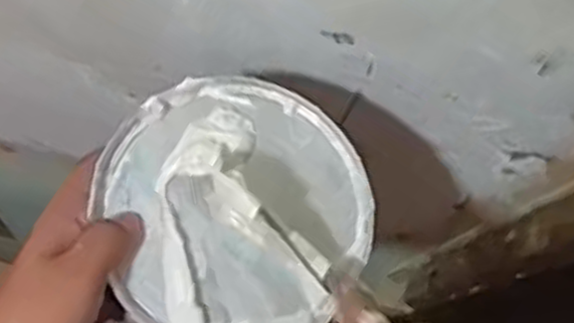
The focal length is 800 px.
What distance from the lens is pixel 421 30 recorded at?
0.457 meters

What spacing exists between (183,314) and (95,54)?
0.222m

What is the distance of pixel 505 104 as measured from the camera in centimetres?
52.1

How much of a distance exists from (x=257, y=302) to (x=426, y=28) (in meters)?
0.176

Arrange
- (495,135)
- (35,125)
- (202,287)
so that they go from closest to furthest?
(202,287) → (495,135) → (35,125)

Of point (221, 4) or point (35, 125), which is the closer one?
point (221, 4)

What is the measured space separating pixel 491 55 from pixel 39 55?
0.490m

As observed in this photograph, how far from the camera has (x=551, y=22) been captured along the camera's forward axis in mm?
421

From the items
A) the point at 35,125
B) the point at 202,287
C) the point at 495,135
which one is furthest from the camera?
the point at 35,125

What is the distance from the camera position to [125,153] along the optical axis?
1.501 feet

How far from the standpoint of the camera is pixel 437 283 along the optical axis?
0.873 m

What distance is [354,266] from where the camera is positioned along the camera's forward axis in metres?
0.453

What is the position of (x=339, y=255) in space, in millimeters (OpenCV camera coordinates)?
(27, 51, 455)

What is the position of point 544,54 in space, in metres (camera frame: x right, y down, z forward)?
(0.133, -0.058, 0.453)

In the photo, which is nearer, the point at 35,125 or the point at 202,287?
the point at 202,287

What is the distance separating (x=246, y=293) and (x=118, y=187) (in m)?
0.093

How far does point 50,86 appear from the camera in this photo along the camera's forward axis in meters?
0.824

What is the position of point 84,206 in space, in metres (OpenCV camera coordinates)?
(-0.112, 0.025, 0.434)

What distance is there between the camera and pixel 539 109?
0.514 meters

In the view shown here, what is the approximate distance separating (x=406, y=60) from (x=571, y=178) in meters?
0.183

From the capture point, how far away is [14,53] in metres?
0.782

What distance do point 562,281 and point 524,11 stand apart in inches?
17.89
